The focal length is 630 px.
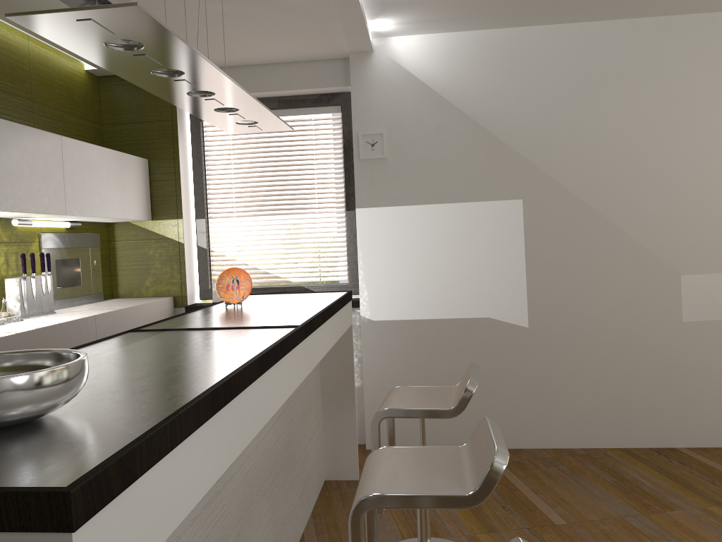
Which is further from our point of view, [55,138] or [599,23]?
[599,23]

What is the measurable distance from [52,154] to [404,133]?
2.11 meters

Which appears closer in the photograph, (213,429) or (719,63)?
(213,429)

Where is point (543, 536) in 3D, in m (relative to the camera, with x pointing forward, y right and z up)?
(2.95, 0.86, -1.25)

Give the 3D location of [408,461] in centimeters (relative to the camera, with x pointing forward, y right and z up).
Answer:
(194, 15, -59)

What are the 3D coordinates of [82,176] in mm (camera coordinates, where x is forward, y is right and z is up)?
(3563, -1589, 536)

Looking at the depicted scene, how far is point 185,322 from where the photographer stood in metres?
2.53

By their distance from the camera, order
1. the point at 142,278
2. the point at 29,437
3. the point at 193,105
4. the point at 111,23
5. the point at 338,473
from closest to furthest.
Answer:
the point at 29,437 → the point at 111,23 → the point at 193,105 → the point at 338,473 → the point at 142,278

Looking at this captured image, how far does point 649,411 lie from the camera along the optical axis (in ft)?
13.3

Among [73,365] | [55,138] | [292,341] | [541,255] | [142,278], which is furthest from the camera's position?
[142,278]

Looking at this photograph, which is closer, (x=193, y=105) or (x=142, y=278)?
(x=193, y=105)

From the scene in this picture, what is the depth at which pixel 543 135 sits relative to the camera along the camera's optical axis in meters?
4.04

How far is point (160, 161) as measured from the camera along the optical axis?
4428 mm

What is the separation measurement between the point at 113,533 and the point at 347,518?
8.30 ft

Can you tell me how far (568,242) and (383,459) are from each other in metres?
2.57

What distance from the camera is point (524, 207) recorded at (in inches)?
161

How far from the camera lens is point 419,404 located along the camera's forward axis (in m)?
2.59

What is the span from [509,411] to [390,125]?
6.73 feet

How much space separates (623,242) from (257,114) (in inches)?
101

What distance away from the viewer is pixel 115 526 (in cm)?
90

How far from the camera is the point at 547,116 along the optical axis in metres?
4.03

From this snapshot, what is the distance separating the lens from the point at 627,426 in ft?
13.4

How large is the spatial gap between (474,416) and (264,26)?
2.77 metres
